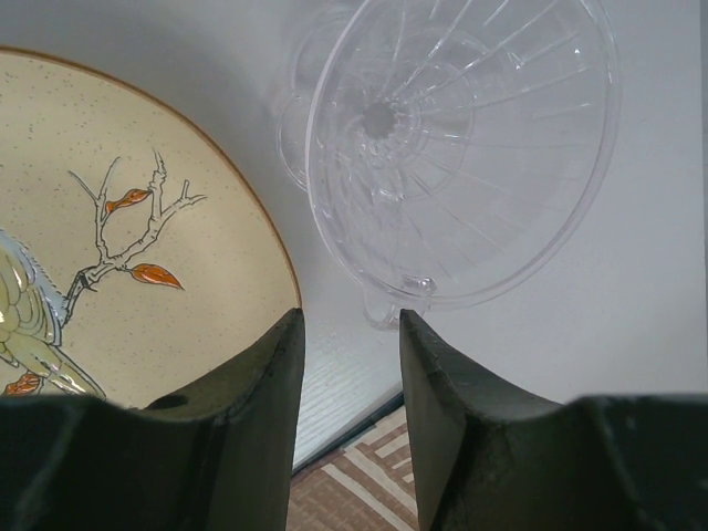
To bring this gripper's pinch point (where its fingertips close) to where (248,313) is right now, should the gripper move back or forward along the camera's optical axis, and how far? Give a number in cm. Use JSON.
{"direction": "forward", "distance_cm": 4.8}

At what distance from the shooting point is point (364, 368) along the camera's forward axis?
0.26 meters

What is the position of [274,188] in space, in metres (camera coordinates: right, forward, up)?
(-0.037, 0.194, 0.035)

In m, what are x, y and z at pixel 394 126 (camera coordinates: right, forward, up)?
(0.017, 0.202, 0.065)

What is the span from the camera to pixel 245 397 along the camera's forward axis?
7.6 cm

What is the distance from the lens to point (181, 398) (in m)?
0.07

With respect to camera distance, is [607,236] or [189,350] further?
[607,236]

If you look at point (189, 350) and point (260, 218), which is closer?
point (260, 218)

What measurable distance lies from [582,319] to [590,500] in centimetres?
31.0

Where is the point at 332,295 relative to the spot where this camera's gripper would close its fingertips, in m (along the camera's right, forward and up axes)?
(-0.011, 0.078, 0.003)

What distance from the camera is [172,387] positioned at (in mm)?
207

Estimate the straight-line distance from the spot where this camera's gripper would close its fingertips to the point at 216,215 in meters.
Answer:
0.07

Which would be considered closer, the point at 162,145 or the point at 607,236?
the point at 162,145

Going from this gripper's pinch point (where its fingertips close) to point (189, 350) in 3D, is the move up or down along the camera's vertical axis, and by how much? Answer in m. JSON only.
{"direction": "down", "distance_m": 0.021}

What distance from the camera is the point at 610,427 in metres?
0.03

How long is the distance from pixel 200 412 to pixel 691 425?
2.40 inches

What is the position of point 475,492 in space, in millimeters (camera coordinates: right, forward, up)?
(17, 63, -33)

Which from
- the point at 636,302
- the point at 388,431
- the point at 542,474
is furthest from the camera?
the point at 636,302

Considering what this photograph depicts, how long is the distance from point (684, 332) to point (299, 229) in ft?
1.16

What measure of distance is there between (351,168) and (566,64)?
127 mm

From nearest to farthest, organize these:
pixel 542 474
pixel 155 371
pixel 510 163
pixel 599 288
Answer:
pixel 542 474 → pixel 155 371 → pixel 510 163 → pixel 599 288

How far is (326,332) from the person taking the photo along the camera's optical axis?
23.6 centimetres

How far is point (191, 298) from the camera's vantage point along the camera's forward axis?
19.1 centimetres

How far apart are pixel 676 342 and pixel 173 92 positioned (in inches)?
16.57

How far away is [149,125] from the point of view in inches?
5.86

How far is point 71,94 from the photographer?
0.452 feet

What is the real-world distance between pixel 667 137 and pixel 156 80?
290mm
